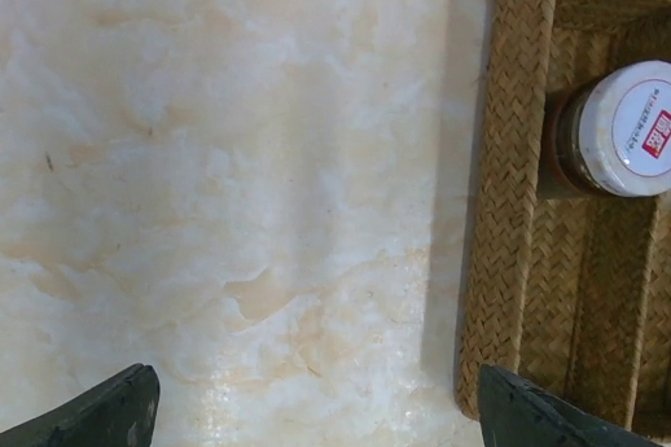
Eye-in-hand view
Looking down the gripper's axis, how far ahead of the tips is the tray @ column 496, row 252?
14.7 centimeters
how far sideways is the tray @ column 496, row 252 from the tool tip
right by 10.4 centimeters
